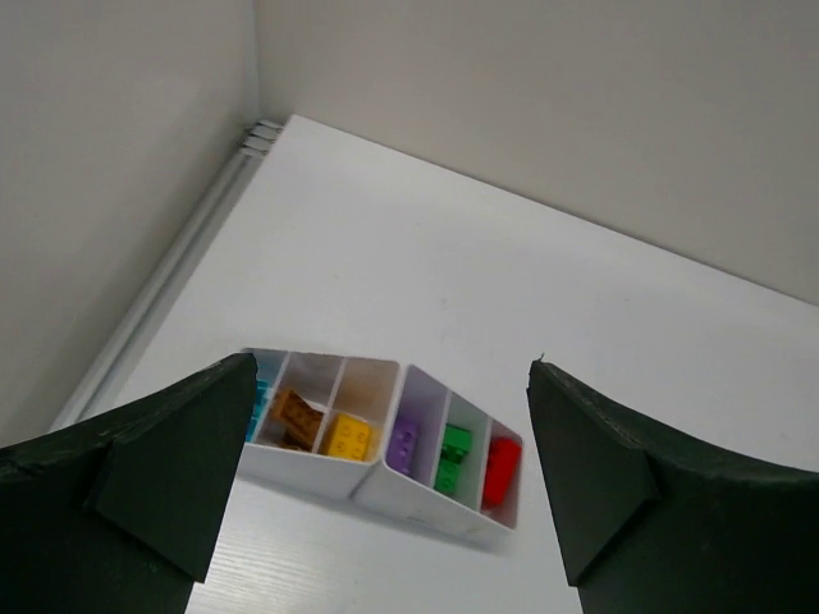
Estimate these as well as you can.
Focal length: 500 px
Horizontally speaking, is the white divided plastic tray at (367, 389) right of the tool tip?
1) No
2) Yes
1) No

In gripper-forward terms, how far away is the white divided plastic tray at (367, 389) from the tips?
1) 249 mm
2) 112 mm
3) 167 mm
3) 167 mm

